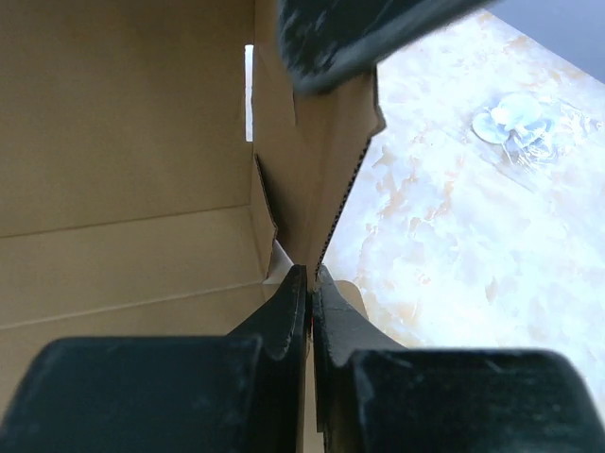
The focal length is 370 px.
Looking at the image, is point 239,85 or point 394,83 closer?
point 239,85

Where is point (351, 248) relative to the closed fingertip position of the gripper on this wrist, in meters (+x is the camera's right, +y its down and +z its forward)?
(0.029, -0.004, 0.107)

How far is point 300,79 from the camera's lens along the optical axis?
0.069m

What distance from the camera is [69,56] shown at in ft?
0.440

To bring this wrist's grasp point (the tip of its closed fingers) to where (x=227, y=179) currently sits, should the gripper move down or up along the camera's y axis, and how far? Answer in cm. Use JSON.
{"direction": "up", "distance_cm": 4.7}

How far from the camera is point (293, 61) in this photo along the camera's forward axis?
0.226 ft

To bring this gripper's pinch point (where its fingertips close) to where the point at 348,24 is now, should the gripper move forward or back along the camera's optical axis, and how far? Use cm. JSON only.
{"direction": "back", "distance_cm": 9.2}

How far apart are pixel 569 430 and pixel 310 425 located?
18.8 cm

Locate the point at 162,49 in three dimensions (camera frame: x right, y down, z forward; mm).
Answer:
(-56, -68, 140)

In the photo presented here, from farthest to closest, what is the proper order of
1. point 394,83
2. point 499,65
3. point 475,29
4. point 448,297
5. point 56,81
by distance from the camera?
point 475,29
point 499,65
point 394,83
point 448,297
point 56,81

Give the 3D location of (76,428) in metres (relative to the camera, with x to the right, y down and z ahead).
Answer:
(-0.019, 0.016, 0.030)

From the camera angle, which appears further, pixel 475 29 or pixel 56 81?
pixel 475 29

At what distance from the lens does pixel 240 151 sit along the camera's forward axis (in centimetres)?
19.8

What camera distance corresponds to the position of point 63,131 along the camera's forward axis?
0.161 metres

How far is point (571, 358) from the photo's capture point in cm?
24.0

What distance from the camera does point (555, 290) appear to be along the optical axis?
0.866 feet

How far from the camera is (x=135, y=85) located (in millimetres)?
150

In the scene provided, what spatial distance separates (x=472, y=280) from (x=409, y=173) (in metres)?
0.097

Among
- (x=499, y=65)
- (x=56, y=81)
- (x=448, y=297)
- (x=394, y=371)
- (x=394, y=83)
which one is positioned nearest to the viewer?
(x=394, y=371)

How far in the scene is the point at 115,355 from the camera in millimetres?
34

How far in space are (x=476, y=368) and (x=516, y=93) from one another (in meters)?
0.422

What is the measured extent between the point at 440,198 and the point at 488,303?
8.7 centimetres

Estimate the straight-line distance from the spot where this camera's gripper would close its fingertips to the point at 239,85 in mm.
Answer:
88

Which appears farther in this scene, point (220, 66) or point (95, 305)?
point (95, 305)

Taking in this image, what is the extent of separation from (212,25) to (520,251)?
0.847ft

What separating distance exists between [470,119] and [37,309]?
0.365 m

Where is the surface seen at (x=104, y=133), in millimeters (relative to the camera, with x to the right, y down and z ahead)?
(-93, -43, 167)
